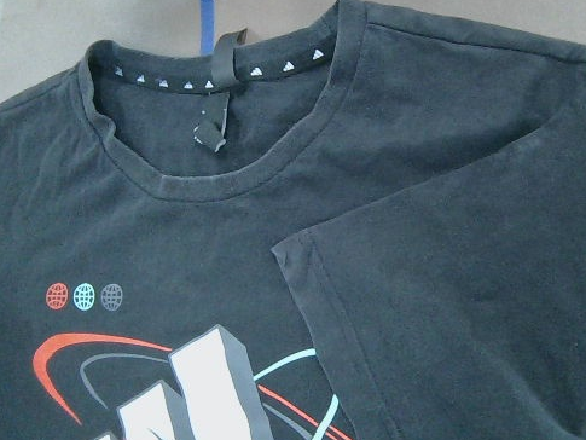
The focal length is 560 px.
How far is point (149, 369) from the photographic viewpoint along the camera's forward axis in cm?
34.7

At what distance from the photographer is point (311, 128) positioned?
326mm

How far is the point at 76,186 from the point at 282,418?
21.3 cm

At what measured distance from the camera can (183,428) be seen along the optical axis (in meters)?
0.33

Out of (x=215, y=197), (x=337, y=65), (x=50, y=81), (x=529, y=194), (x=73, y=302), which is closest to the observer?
(x=529, y=194)

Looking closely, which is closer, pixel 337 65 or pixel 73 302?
pixel 337 65

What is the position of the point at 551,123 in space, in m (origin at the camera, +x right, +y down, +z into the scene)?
(0.124, -0.046, 0.261)

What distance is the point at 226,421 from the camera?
320 millimetres

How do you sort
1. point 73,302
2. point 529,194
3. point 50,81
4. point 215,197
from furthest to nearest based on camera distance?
point 50,81
point 73,302
point 215,197
point 529,194

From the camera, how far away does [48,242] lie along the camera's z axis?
1.301ft

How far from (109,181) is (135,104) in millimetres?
55

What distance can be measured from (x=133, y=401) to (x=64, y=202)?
14.6 cm

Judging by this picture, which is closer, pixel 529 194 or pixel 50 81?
pixel 529 194

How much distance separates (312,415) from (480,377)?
0.10 meters

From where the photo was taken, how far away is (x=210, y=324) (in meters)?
0.34

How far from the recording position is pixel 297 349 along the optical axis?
310 millimetres

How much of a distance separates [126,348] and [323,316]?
13.5 cm

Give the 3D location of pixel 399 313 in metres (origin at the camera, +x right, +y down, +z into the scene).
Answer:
(0.053, 0.047, 0.277)

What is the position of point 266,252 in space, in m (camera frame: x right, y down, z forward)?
(-0.015, 0.019, 0.327)

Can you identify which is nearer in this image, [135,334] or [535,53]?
[535,53]

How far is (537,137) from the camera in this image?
26.7cm

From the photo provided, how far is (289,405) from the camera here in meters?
0.31

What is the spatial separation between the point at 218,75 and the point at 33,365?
0.23 m
